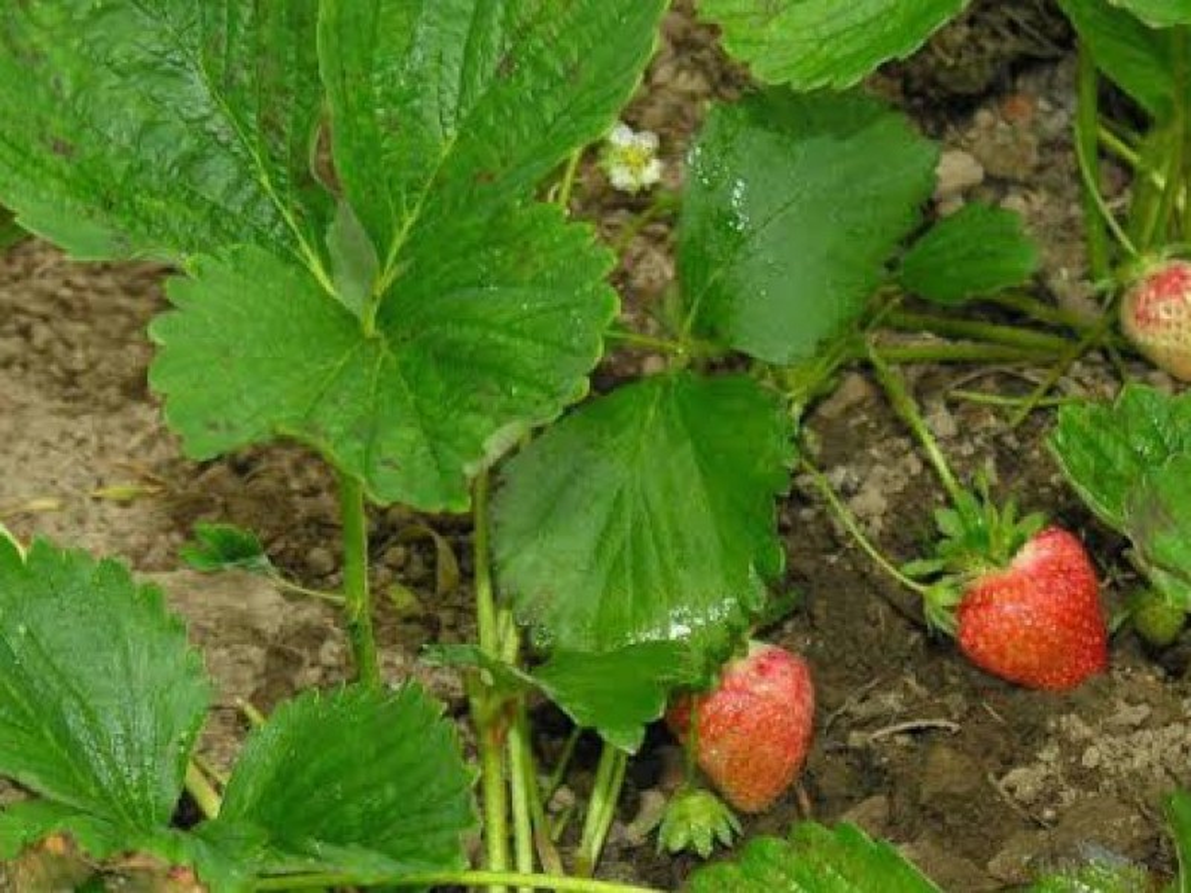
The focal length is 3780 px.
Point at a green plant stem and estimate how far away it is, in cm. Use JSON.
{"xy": [1091, 162], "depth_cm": 85.0}
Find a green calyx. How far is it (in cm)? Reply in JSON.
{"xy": [969, 549], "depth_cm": 78.4}
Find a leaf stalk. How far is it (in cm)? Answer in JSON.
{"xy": [358, 579], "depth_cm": 71.4}
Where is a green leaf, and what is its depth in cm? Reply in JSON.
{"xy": [404, 375], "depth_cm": 67.7}
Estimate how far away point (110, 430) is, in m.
0.827
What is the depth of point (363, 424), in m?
0.666
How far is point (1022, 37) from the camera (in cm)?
90.7
